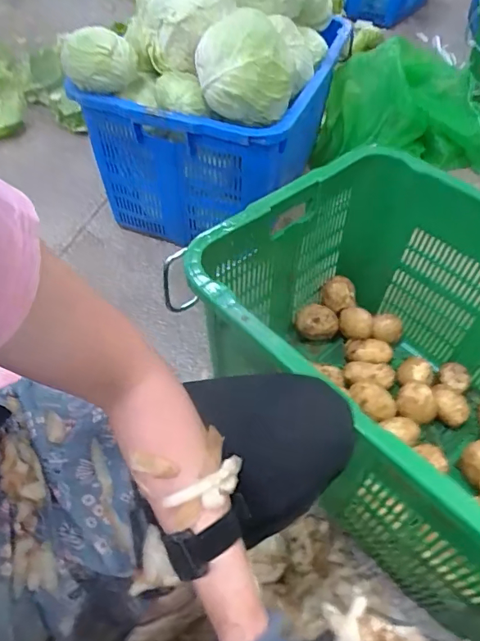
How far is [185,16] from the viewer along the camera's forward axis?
0.869m

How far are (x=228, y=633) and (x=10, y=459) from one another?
246 mm

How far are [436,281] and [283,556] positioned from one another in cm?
56.8

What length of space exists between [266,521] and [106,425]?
0.169m

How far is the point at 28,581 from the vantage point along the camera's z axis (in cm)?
40.5

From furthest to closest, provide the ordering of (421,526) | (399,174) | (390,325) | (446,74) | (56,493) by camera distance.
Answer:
(446,74)
(390,325)
(399,174)
(421,526)
(56,493)

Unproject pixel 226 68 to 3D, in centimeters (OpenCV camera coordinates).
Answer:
(-2.3, -43.3, 80.5)

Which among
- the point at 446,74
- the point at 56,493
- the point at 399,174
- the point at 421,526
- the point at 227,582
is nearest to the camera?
the point at 227,582

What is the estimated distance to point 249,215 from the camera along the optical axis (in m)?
0.698

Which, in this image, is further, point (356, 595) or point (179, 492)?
point (356, 595)

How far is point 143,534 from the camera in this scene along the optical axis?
382 mm

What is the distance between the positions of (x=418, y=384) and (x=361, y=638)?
0.518 meters

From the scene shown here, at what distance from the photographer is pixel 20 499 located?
41.5 centimetres

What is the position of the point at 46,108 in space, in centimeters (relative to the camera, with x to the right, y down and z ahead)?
(-64.1, -70.1, 155.2)

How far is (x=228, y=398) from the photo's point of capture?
17.36 inches

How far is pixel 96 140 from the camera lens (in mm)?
1019

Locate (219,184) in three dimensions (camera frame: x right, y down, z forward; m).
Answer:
(-0.045, -0.291, 1.005)

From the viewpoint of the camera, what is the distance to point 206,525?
0.348 m

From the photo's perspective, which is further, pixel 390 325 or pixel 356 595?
pixel 390 325

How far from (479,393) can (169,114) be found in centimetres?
81.0

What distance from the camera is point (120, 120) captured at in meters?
0.950

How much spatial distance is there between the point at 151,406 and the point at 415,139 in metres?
1.473
